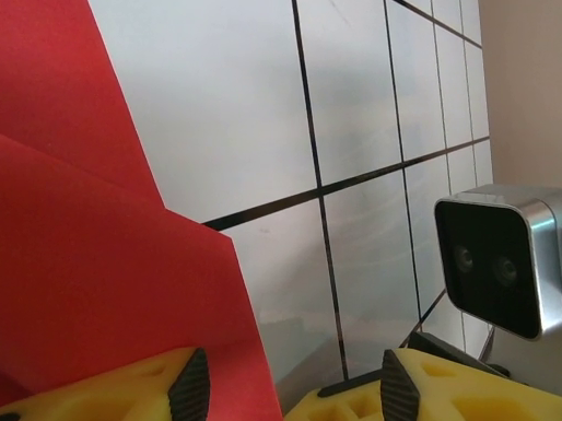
The surface at (x=524, y=231) lies at roughly 4.6 inches from the camera.
In camera coordinates, the surface at (x=304, y=402) has a depth of 5.4 inches.
Looking at the surface at (x=328, y=83) and the surface at (x=145, y=110), the one further back is the surface at (x=328, y=83).
Seen from the camera, the surface at (x=328, y=336) lies at a depth of 7.1 inches.
